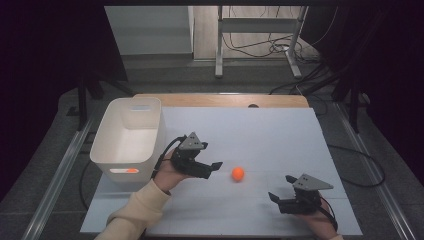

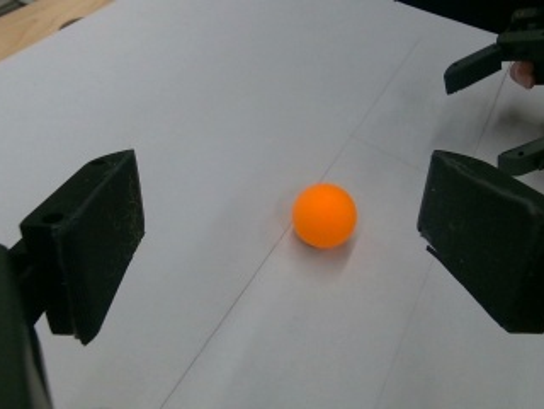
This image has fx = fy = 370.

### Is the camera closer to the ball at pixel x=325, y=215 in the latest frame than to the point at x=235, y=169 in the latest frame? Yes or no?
yes

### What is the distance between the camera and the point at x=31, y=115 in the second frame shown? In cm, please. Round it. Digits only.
29

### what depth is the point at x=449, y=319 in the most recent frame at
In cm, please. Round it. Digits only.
22

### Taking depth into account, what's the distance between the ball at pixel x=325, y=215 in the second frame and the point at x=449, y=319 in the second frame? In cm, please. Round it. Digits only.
10

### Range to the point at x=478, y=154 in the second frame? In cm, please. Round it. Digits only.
31

